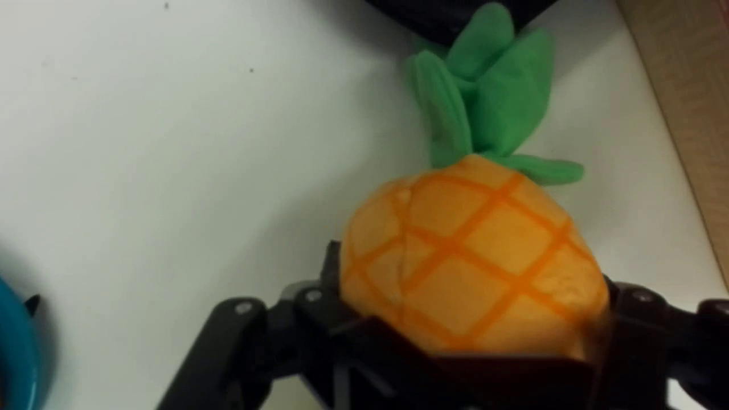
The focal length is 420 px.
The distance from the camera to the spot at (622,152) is 0.177 metres.
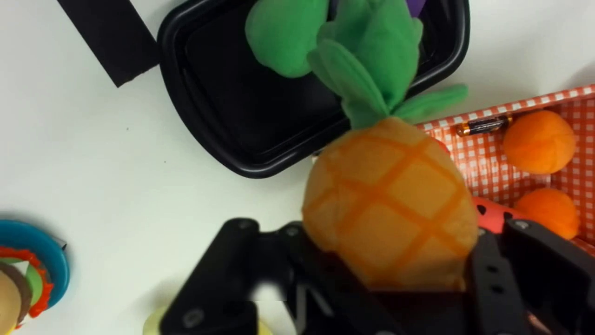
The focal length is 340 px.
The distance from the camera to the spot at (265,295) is 0.100 metres.
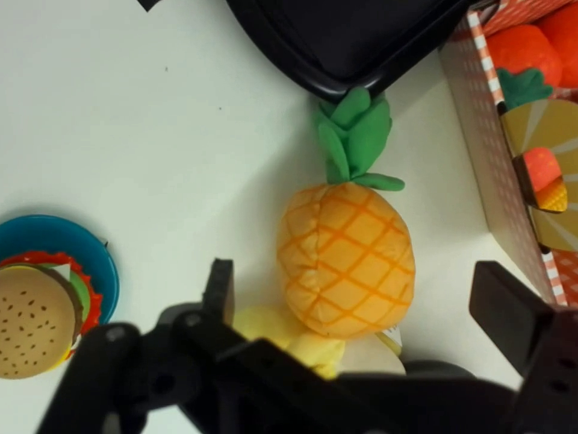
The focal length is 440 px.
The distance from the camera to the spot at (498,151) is 0.244 metres.
